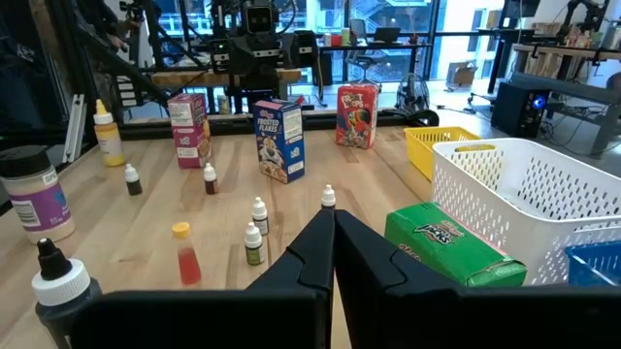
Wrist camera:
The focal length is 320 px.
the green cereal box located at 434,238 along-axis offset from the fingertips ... 6 centimeters
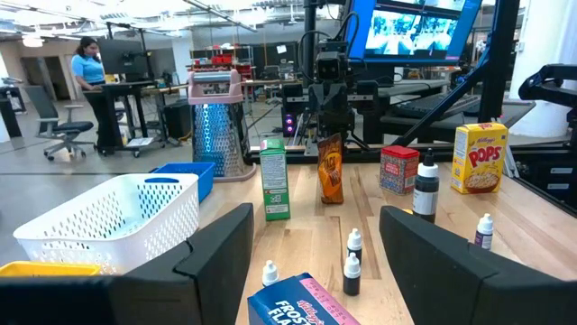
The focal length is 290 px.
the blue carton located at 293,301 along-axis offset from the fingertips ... 3 centimeters
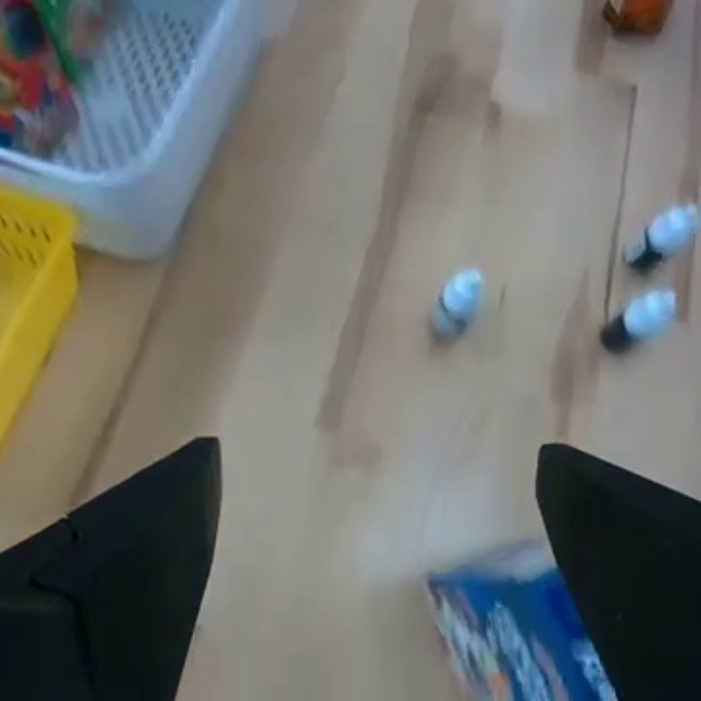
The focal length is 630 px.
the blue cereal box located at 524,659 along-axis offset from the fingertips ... 5 centimeters
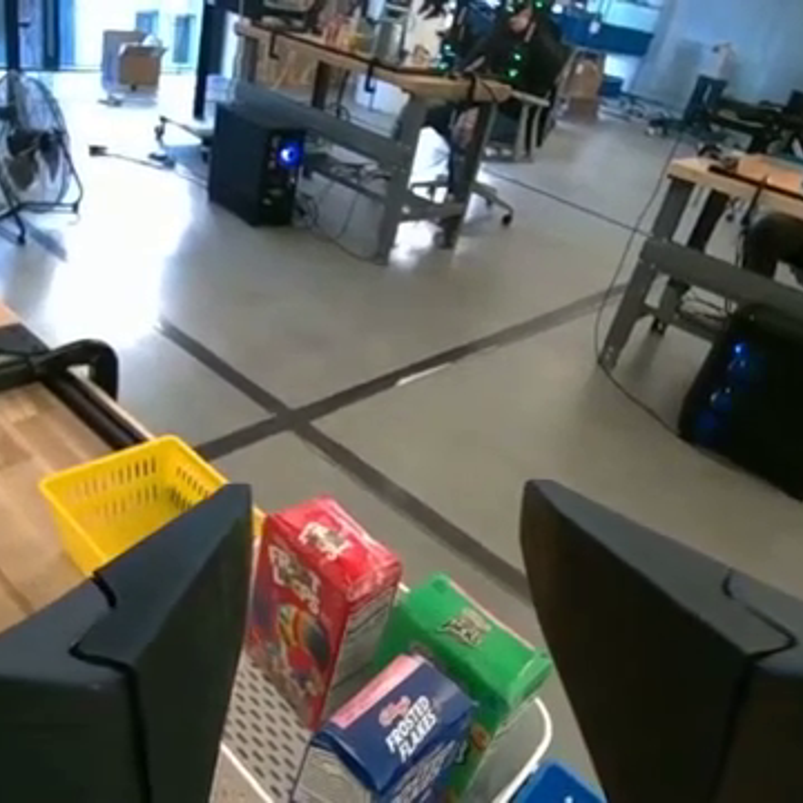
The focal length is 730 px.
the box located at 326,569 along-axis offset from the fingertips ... 23 centimeters
